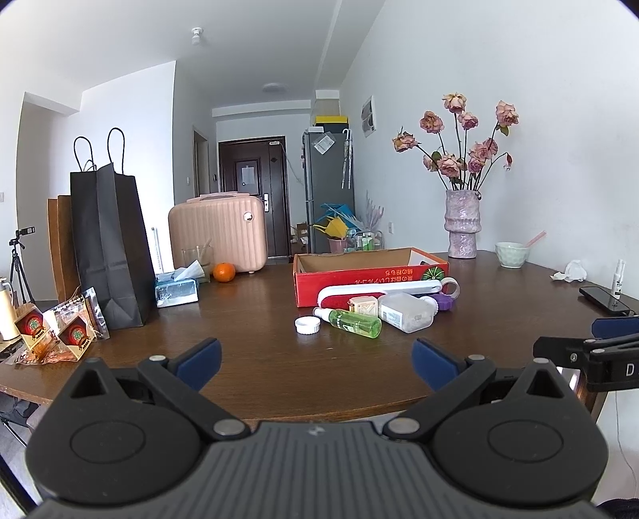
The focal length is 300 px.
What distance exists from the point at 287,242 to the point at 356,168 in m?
2.294

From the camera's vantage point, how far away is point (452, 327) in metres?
0.450

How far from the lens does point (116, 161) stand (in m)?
2.544

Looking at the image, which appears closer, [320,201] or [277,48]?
[277,48]

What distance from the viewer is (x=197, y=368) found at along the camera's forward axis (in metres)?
0.108

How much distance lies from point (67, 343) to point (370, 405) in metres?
0.456

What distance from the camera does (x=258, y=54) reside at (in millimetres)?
2629

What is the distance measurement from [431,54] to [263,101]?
364.7 cm

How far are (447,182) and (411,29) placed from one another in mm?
1040

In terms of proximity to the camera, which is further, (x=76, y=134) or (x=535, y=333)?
(x=76, y=134)

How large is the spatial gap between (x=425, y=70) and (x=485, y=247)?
1.058m

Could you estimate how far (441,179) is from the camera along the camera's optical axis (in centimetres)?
142.9

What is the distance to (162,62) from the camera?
7.652 ft

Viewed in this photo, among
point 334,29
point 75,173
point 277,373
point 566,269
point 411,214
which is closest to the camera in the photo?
point 277,373

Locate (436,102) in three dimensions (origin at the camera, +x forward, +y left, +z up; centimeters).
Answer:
(131.4, -62.7, 86.7)

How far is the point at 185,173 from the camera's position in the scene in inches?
124.54

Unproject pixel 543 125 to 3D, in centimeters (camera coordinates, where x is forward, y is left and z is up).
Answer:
(65.9, -71.3, 44.8)

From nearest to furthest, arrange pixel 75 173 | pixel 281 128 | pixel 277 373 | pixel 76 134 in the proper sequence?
1. pixel 277 373
2. pixel 75 173
3. pixel 76 134
4. pixel 281 128

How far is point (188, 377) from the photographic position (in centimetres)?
10.0

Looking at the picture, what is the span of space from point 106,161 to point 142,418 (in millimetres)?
3566

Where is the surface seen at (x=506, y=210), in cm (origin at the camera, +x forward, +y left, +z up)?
(94.6, -70.6, 21.2)

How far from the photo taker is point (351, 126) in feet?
10.453

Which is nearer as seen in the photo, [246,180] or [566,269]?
[566,269]
